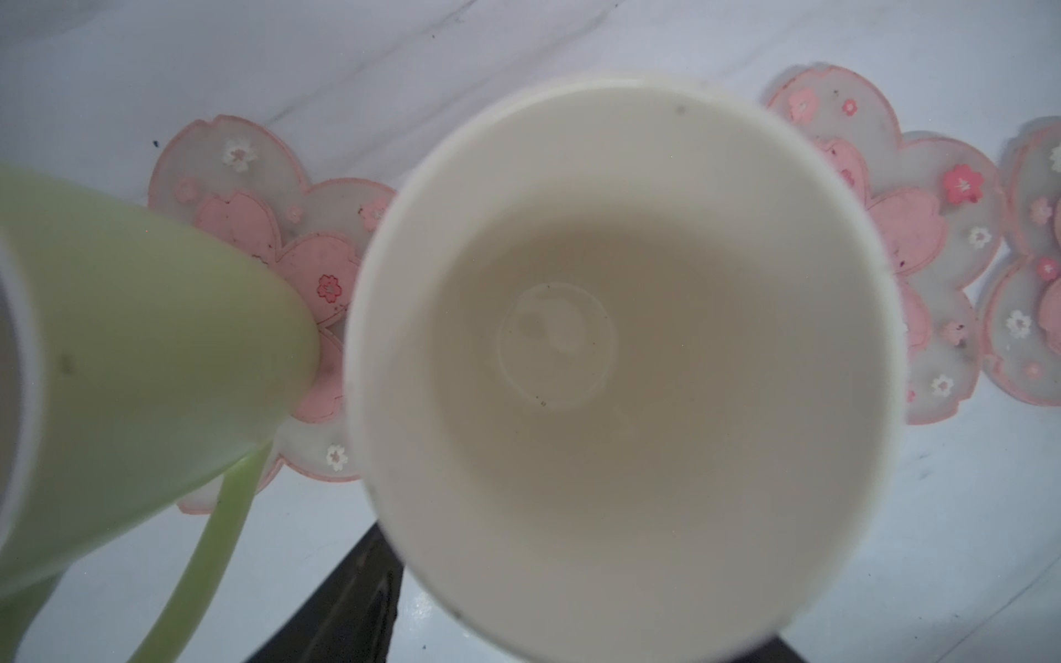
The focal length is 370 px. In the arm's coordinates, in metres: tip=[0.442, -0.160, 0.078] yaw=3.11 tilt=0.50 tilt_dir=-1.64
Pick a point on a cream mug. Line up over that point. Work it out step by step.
Cream mug: at (646, 519)
Going straight down, the gripper lands at: (518, 453)
Gap right in the picture ≈ 0.026 m
Gap up in the picture ≈ 0.012 m (as if seen from straight overhead; perspective puts the point's pixel below the landing spot)
Picture right, in the arm's axes = (cos(yaw), sin(yaw)) = (cos(3.11), sin(3.11)) = (-1.000, 0.032)
Picture up, in the arm's axes = (-sin(yaw), cos(yaw)) = (-0.032, -1.000)
Move = gap right × picture right + gap up × picture up = 0.026 × (-1.000, 0.032) + 0.012 × (-0.032, -1.000) = (-0.026, -0.011) m
New position = tip + move = (0.442, -0.160) + (-0.026, -0.011) = (0.416, -0.171) m
Distance to move = √((-0.026)² + (-0.011)²) = 0.028 m
Already lined up (within 0.02 m)? 0.028 ≥ 0.02, so no
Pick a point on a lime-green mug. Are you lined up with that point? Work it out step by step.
Lime-green mug: at (145, 362)
Going straight down, the gripper lands at: (518, 453)
Gap right in the picture ≈ -0.072 m
Gap up in the picture ≈ 0.043 m
Picture right, in the arm's axes = (cos(yaw), sin(yaw)) = (cos(3.11), sin(3.11)) = (-1.000, 0.032)
Picture up, in the arm's axes = (-sin(yaw), cos(yaw)) = (-0.032, -1.000)
Move = gap right × picture right + gap up × picture up = -0.072 × (-1.000, 0.032) + 0.043 × (-0.032, -1.000) = (0.071, -0.045) m
New position = tip + move = (0.442, -0.160) + (0.071, -0.045) = (0.513, -0.205) m
Distance to move = √(0.071² + (-0.045)²) = 0.084 m
Lined up (within 0.02 m)? 0.084 ≥ 0.02, so no
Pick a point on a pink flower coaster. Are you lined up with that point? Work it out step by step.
Pink flower coaster: at (926, 187)
Going straight down, the gripper lands at: (518, 453)
Gap right in the picture ≈ 0.184 m
Gap up in the picture ≈ 0.109 m
Picture right, in the arm's axes = (cos(yaw), sin(yaw)) = (cos(3.11), sin(3.11)) = (-1.000, 0.032)
Picture up, in the arm's axes = (-sin(yaw), cos(yaw)) = (-0.032, -1.000)
Move = gap right × picture right + gap up × picture up = 0.184 × (-1.000, 0.032) + 0.109 × (-0.032, -1.000) = (-0.187, -0.103) m
New position = tip + move = (0.442, -0.160) + (-0.187, -0.103) = (0.255, -0.263) m
Distance to move = √((-0.187)² + (-0.103)²) = 0.213 m
Lined up (within 0.02 m)? 0.213 ≥ 0.02, so no
